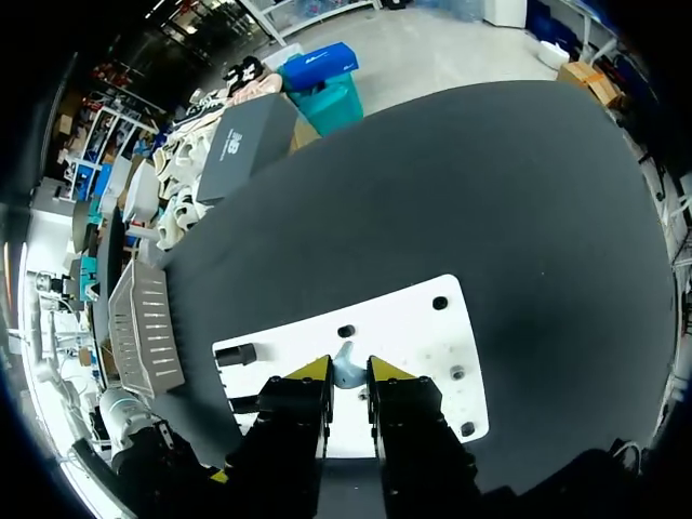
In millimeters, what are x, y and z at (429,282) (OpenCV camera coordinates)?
(63, 9, 174)

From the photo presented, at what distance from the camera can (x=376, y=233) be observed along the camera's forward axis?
0.200m

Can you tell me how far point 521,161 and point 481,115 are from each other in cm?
6.7

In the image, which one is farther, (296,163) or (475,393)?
(296,163)

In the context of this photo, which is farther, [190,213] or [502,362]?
[190,213]

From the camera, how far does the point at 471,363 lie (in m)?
0.156

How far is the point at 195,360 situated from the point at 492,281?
40.6 centimetres

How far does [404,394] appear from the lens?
77 millimetres

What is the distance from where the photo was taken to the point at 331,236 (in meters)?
0.215

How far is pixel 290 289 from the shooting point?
0.226 metres

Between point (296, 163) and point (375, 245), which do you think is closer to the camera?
point (375, 245)

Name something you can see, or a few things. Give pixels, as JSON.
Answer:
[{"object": "small pale earbud", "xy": [346, 362]}]

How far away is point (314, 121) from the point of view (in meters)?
0.848

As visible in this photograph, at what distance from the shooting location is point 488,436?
145mm

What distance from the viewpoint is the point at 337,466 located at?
192 mm

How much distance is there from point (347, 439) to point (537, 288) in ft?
0.749

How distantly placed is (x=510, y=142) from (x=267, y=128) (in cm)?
53.4

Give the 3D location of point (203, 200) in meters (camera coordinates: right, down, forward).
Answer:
(-0.385, -0.186, 0.488)
